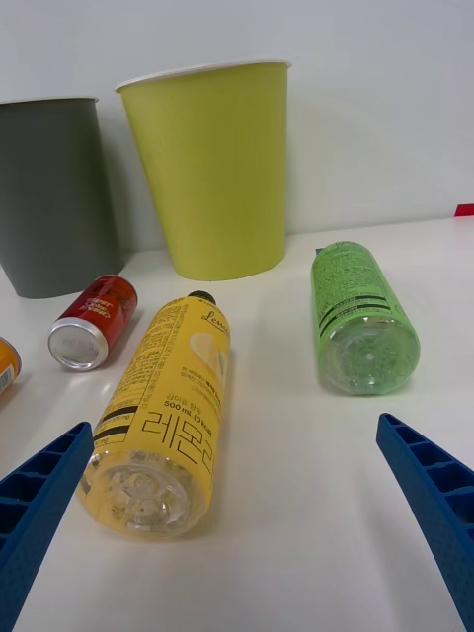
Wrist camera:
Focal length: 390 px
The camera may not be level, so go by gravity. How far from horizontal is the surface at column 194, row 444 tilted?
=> Around 58°
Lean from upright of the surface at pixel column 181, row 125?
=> Around 10°
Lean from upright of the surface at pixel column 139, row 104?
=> Around 9°
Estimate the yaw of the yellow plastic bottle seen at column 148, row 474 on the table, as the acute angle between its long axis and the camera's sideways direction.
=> Around 82°
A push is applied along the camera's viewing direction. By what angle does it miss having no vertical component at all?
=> Around 27°
